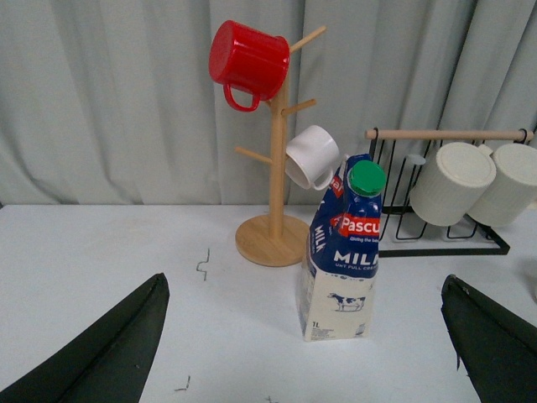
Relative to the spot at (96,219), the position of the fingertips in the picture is lower.
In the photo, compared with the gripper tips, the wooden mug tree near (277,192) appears higher.
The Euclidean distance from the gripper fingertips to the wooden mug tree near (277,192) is 15 inches.
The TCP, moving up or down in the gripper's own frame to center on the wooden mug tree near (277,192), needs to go 6 inches down.
